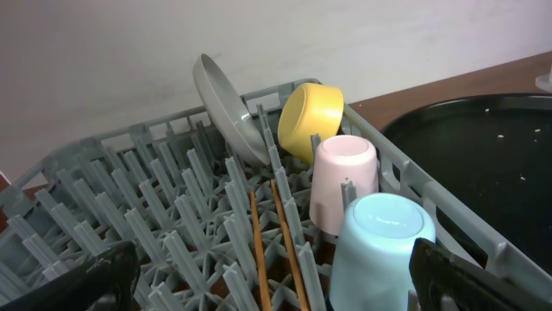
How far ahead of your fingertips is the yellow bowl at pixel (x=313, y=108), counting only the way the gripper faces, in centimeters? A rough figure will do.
27 cm

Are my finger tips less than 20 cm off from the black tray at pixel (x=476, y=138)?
No

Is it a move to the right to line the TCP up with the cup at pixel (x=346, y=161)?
Yes

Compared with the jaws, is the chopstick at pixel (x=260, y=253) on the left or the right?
Left

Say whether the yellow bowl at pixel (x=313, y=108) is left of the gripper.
No

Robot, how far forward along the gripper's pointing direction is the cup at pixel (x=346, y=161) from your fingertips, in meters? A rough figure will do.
0.15 m

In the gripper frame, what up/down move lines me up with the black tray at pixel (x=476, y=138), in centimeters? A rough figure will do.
Down: 8 cm

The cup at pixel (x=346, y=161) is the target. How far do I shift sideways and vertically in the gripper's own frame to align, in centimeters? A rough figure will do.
Right: 6 cm; down: 4 cm

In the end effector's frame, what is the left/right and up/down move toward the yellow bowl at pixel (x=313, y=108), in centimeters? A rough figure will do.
Right: 5 cm; down: 3 cm

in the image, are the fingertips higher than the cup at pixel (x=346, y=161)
No

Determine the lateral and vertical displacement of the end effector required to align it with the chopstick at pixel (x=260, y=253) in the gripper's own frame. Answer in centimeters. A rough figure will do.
Left: 2 cm; down: 15 cm

